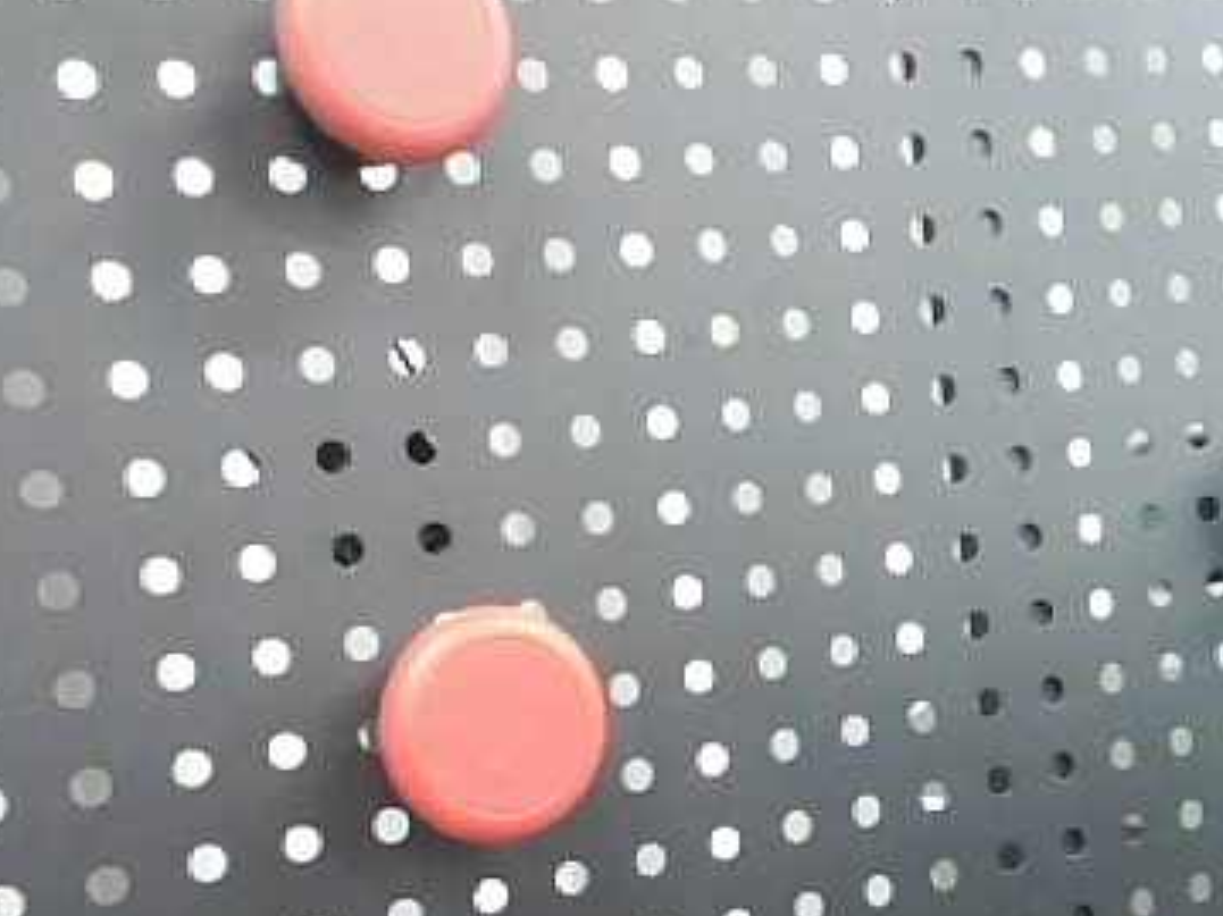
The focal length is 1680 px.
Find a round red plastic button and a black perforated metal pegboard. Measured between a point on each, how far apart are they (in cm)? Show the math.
Round red plastic button: pixel (499, 706), depth ≈ 27.4 cm
Black perforated metal pegboard: pixel (28, 434), depth ≈ 26.4 cm
Difference across the image ≈ 8.4 cm
Depth difference = 27.4 - 26.4 = 1.0 cm
Distance = √(difference across the image² + depth difference²) = √(8.4² + 1.0²) = 8.5 cm
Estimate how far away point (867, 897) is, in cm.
33.1
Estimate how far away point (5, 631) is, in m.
0.26
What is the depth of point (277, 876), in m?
0.28
